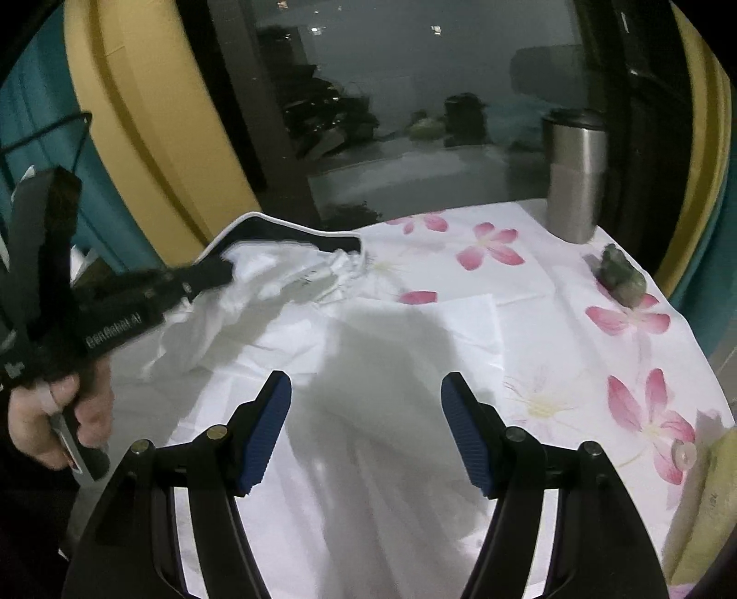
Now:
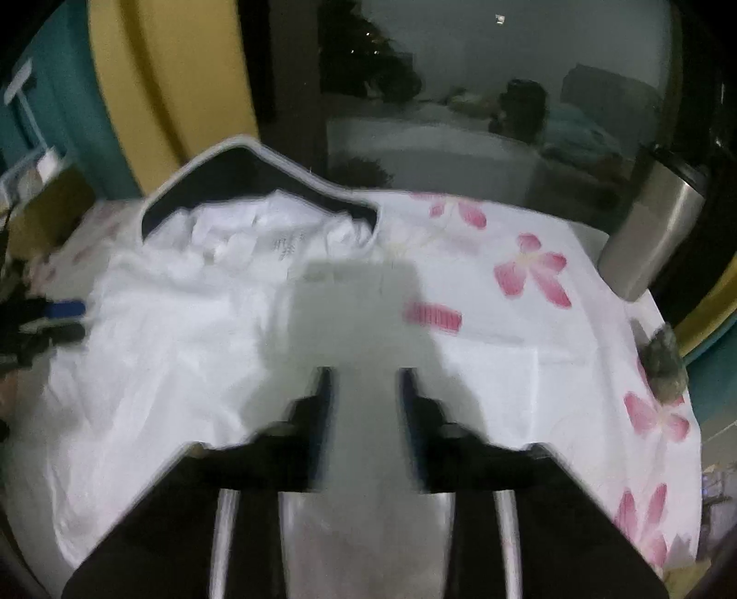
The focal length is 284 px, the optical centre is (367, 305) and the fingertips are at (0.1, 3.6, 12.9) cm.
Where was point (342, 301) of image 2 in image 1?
[350, 308]
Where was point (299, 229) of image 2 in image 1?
[309, 268]
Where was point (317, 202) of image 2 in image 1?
[317, 247]
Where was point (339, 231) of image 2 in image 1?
[338, 262]
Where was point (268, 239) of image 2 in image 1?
[288, 282]
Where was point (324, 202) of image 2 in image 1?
[323, 245]
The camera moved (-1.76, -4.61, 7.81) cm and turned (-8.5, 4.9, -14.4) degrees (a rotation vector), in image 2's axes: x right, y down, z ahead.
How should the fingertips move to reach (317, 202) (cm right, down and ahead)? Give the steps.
Same point in image 1: (317, 247)
Lens distortion: too large to triangulate
Depth ≈ 24.1 cm
Right of the camera ≈ -4.5 cm
Down from the camera ≈ -9.3 cm
From the fingertips = (right, down, depth) − fingertips = (-4.5, -9.3, 24.1) − (0.1, 3.6, 12.9) = (-4.6, -12.9, 11.2) cm
Between the fingers? no
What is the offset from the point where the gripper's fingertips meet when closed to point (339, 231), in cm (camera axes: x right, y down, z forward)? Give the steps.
Same point in image 1: (338, 262)
Lens distortion: small
Without the rotation = (338, 262) rotated by (8.5, -4.9, 14.4) degrees = (330, 208)
Disparity in y = 208 − 231 = -23 px
Pixels from centre = 208 − 305 = -97 px
Depth = (focal length × move down − pixels from centre × move ahead) / disparity = (284 × (-4.61) − (-97) × 7.81) / (-23) = (-1309.24 − (-757.57)) / (-23) = -551.67 / (-23) = 24.0 cm
Right of the camera ≈ -2.4 cm
Down from the camera ≈ -6.5 cm
From the fingertips = (right, down, depth) − fingertips = (-2.4, -6.5, 24.0) − (0.1, 3.6, 12.9) = (-2.5, -10.1, 11.1) cm
Between the fingers? no
